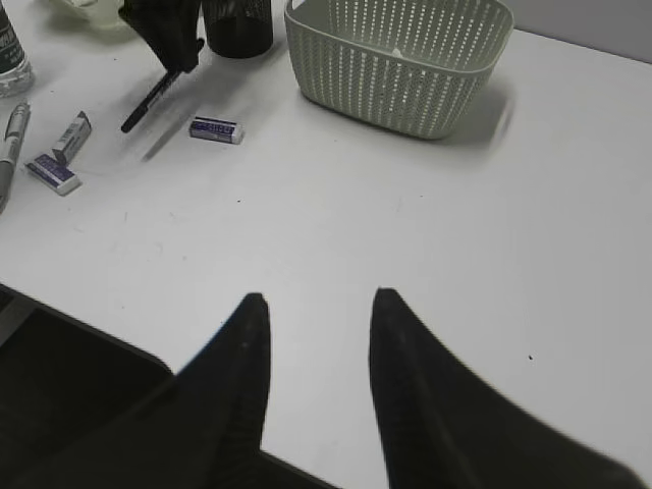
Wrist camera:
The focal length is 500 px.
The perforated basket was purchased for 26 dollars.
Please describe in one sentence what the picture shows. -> The picture shows a tabletop holding a perforated basket, a dark cup, pens and some small labelled items, with gripper fingers visible in the foreground.
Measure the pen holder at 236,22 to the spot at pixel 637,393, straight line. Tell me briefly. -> Looks like 50.0 centimeters.
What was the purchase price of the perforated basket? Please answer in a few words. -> 26 dollars
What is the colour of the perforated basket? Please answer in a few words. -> Light greyish green
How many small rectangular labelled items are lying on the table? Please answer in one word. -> Three
